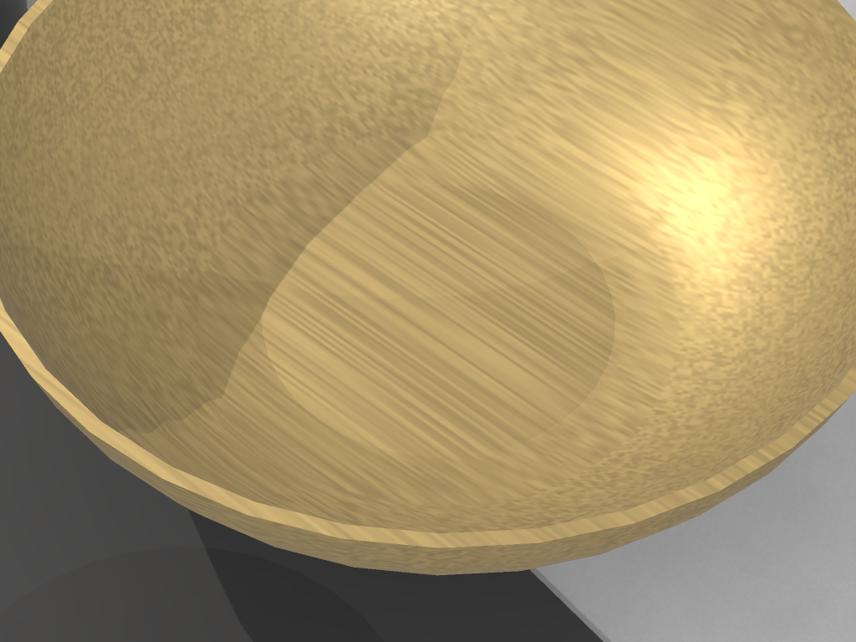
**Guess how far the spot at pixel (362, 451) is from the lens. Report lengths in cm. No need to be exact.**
Somewhere near 41 centimetres.

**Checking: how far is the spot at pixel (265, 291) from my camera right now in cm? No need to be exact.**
I'd say 44 centimetres.

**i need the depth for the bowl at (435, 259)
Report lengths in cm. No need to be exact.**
The depth is 44 centimetres.

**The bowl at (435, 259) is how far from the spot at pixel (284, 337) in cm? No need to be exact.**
Roughly 4 centimetres in a straight line.

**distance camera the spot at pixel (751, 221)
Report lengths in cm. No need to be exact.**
43 centimetres.

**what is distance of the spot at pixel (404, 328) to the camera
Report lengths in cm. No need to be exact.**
I'd say 43 centimetres.

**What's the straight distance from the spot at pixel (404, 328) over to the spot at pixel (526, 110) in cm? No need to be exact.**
Looks like 7 centimetres.

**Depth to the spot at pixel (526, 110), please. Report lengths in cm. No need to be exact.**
Estimated at 47 centimetres.

